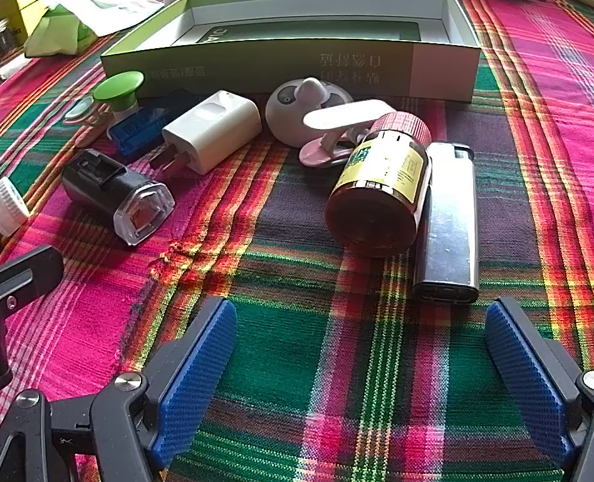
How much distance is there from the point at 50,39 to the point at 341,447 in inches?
18.31

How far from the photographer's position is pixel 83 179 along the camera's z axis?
0.160m

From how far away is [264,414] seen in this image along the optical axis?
0.351ft

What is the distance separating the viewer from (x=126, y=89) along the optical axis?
192 millimetres

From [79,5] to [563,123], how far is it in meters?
0.481

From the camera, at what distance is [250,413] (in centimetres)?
10.8

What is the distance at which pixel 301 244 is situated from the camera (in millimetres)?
146

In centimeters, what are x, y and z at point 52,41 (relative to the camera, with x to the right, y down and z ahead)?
(-28.8, -21.0, 32.9)

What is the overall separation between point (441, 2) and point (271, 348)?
307 mm

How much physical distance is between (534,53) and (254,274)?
277 millimetres

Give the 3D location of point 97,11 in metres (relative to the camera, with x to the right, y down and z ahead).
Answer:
(-0.246, -0.254, 0.348)

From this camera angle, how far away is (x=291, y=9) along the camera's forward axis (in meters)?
0.300

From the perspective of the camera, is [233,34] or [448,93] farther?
[233,34]

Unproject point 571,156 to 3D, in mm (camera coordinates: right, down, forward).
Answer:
(140, -42, 159)

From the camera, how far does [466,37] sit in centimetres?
19.5

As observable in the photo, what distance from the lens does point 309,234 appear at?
0.149m

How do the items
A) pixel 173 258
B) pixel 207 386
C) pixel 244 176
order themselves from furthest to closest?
pixel 244 176
pixel 173 258
pixel 207 386

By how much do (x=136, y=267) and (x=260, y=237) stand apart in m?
0.054

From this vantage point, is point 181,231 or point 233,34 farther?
point 233,34

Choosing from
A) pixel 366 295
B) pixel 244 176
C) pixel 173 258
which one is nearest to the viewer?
pixel 366 295

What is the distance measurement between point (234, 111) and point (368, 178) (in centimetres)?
8.9

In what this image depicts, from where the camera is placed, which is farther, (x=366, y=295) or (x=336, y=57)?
(x=336, y=57)

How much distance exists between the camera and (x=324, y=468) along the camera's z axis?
0.095 m
